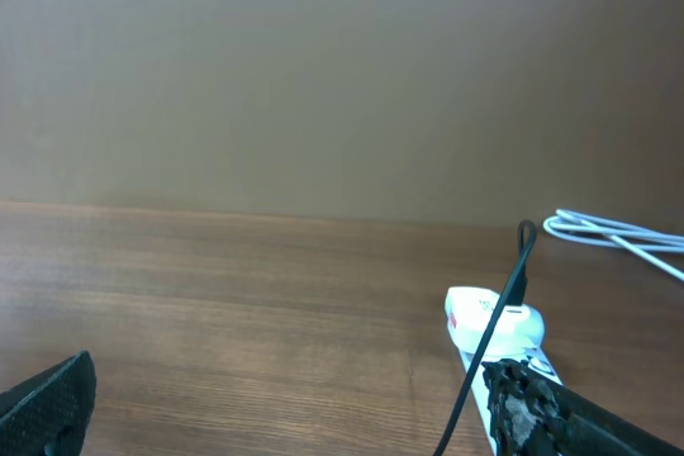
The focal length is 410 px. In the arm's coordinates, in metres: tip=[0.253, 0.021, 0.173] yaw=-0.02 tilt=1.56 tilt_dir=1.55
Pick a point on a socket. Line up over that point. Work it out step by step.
Socket: pixel (483, 316)
Going straight down, the gripper lands: below the picture
Gap right in the picture ≈ 0.155 m
Gap up in the picture ≈ 0.199 m
Picture right, in the arm's axes = (cos(yaw), sin(yaw)) = (cos(-0.02), sin(-0.02)) = (1.000, -0.020)
Picture up, in the arm's axes = (-sin(yaw), cos(yaw)) = (0.020, 1.000)
Move = gap right × picture right + gap up × picture up = 0.155 × (1.000, -0.020) + 0.199 × (0.020, 1.000) = (0.159, 0.196) m
Target = tip + move = (0.253, 0.021) + (0.159, 0.196) = (0.412, 0.217) m
Distance to move = √(0.159² + 0.196²) = 0.252 m
Lined up already (within 0.02 m)? 0.252 ≥ 0.02, so no
